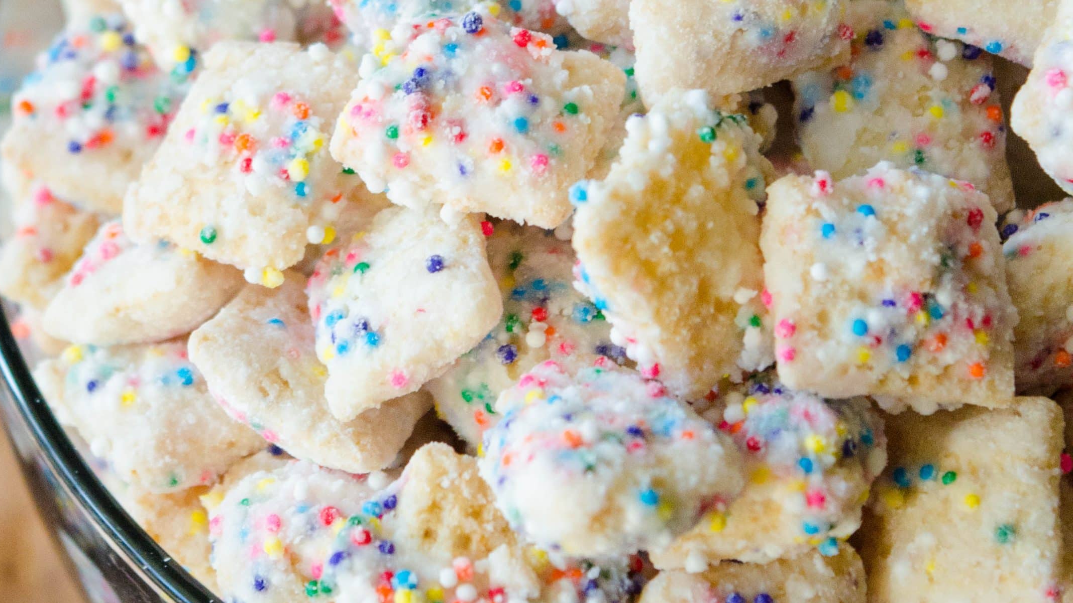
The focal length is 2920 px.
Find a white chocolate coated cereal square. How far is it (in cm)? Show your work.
Location: (679, 245)
Edge pixels: (675, 93), (679, 392)
Span in pixels = sqrt((679 - 675)^2 + (392 - 93)^2) = 299 px
True span: about 2.5 cm
Depth = focal length * true span / span in pixels = 2920 * 2.5 / 299 = 24.4 cm
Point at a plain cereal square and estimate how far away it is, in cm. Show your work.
Location: (889, 289)
Edge pixels: (768, 196), (1013, 386)
Span in pixels = sqrt((1013 - 768)^2 + (386 - 196)^2) = 310 px
True span: about 2.5 cm
Depth = focal length * true span / span in pixels = 2920 * 2.5 / 310 = 23.5 cm
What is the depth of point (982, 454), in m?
0.244
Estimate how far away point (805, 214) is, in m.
0.241
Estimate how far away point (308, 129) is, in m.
0.256
